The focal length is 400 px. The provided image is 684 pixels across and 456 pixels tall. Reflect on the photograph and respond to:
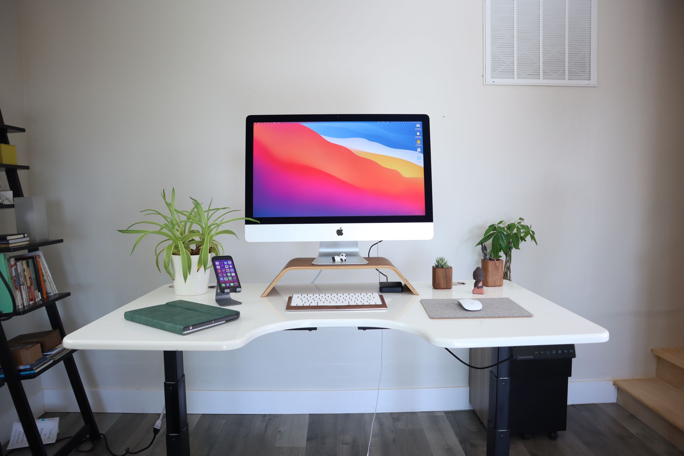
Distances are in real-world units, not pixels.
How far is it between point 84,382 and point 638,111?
3374mm

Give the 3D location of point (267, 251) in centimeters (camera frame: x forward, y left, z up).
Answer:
(215, 40, -13)

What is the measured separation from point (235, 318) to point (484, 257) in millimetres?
1289

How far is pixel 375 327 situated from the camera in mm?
1271

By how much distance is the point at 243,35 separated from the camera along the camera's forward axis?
206cm

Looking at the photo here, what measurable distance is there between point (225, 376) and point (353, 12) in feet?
6.72

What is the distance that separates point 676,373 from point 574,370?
486mm

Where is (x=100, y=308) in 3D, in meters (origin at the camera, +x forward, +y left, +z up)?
(2.18, 1.32, -0.44)

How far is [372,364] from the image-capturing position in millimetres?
2180

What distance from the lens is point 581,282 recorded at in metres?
2.22

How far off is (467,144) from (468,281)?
2.48ft

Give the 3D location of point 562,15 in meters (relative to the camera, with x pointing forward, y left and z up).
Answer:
(2.11, -1.17, 1.13)

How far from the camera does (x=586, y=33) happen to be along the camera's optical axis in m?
2.12

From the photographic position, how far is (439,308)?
1.37m

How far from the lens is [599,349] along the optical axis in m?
2.25

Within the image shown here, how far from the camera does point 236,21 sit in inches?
80.7

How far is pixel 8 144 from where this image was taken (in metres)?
1.81

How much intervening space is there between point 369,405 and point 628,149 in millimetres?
1985
